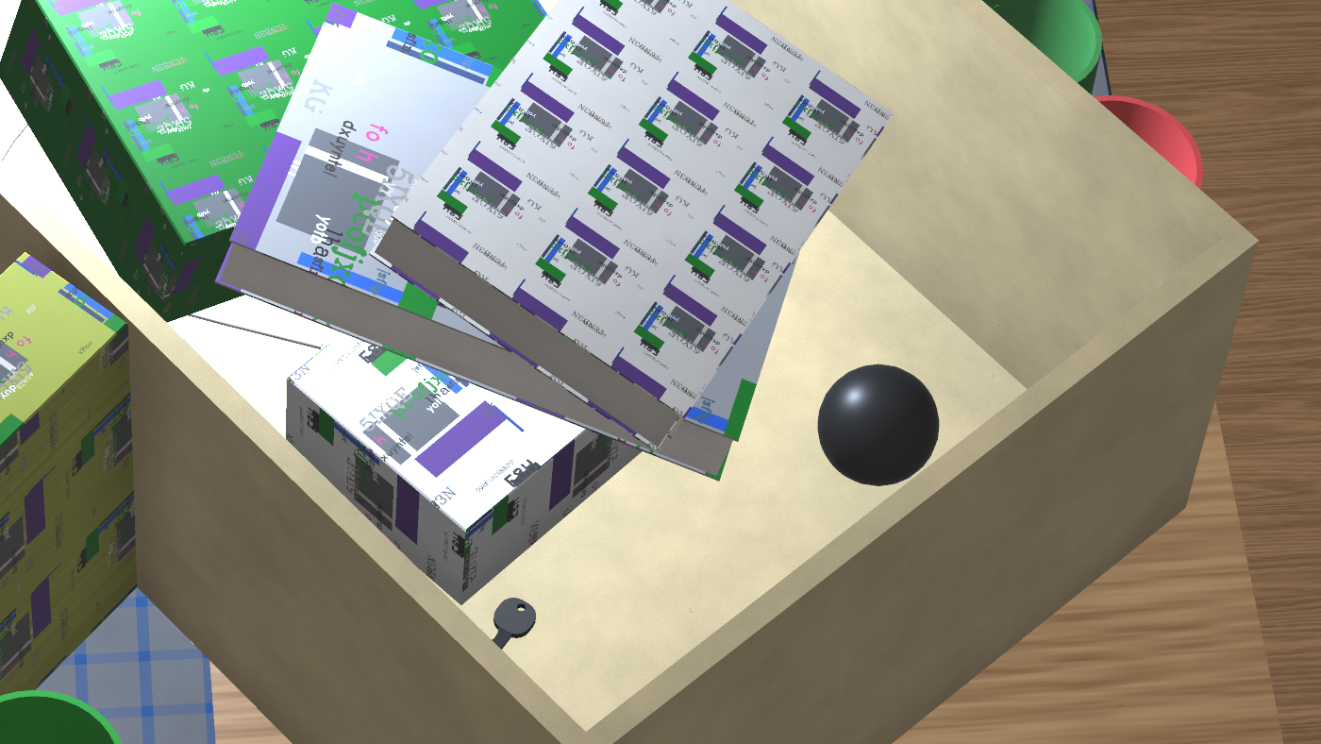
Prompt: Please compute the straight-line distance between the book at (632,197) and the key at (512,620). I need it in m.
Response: 0.23 meters

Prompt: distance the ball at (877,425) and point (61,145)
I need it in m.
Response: I get 0.39 meters.

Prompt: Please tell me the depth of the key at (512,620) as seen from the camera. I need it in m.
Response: Roughly 2.44 meters.

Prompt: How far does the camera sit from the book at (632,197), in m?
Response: I'd estimate 2.32 meters.

